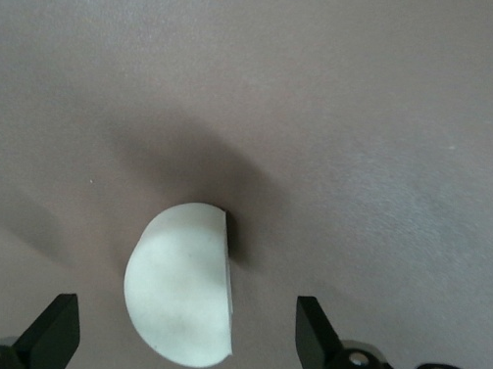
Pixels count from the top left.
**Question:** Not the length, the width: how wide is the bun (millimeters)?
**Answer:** 44 mm

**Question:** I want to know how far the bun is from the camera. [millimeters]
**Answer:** 148 mm

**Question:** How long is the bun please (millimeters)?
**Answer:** 66 mm

